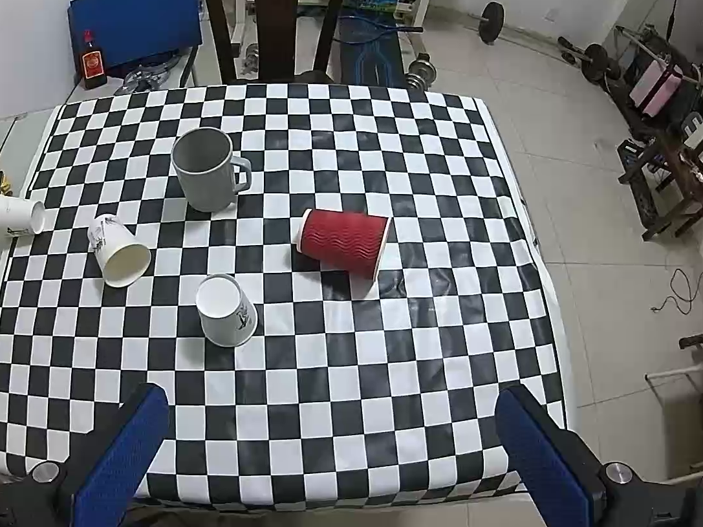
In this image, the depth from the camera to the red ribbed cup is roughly 56 centimetres.
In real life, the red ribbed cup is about 12 centimetres long.
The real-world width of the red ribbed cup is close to 8 centimetres.
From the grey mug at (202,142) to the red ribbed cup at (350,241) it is 29 centimetres.
